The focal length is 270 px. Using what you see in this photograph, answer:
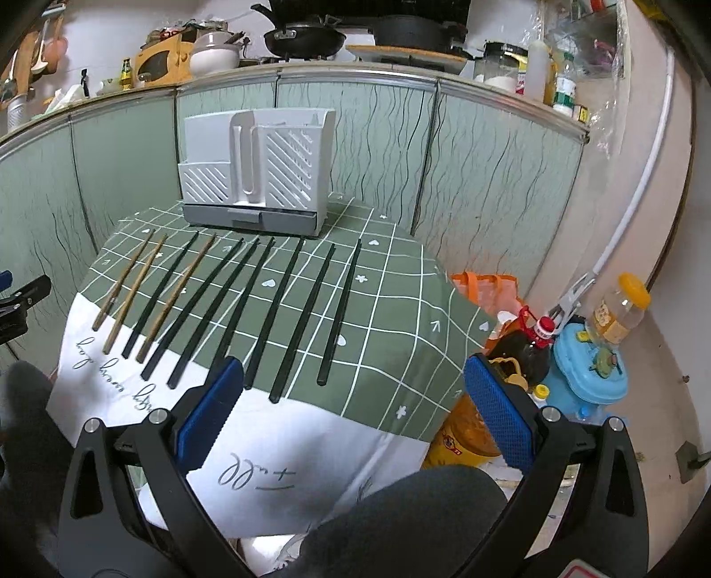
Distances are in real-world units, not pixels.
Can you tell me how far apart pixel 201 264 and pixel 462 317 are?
0.35 m

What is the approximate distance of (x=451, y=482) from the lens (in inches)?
5.81

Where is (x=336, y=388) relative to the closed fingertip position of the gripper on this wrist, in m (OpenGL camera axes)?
(-0.015, -0.048, -0.081)

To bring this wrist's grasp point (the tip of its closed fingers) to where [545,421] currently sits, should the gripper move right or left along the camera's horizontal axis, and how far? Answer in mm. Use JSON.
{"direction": "right", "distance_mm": 57}

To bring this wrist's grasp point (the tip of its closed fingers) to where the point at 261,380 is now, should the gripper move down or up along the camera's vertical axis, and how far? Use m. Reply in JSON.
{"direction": "down", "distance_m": 0.043}

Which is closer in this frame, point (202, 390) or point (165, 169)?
point (202, 390)

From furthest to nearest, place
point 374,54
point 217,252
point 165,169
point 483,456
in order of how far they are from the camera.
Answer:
point 165,169 > point 374,54 > point 483,456 > point 217,252

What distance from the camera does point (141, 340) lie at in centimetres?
21.3

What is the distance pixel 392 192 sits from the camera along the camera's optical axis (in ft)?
2.41

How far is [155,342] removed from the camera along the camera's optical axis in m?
0.21

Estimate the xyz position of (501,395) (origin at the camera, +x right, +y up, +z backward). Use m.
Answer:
(0.051, -0.038, -0.078)

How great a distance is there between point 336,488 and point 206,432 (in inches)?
7.71

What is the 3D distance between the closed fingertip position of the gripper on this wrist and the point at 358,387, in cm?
9.8

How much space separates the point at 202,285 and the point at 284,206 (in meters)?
0.16

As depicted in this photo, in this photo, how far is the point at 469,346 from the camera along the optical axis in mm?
325

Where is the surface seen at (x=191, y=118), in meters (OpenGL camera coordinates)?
(-0.251, 0.258, -0.312)

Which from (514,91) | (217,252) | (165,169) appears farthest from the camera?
(165,169)

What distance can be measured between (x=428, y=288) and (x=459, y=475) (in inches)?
8.31

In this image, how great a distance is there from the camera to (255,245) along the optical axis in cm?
35.7

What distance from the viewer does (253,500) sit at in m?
0.15

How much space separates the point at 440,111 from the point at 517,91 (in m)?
0.28

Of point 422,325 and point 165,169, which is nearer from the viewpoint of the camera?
point 422,325

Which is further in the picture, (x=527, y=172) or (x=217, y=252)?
(x=527, y=172)

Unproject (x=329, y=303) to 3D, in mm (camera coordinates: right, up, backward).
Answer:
(-25, -20, -290)

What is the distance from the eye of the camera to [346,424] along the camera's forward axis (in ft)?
0.66

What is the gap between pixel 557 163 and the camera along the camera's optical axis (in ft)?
1.75

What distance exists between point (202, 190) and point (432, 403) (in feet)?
1.45
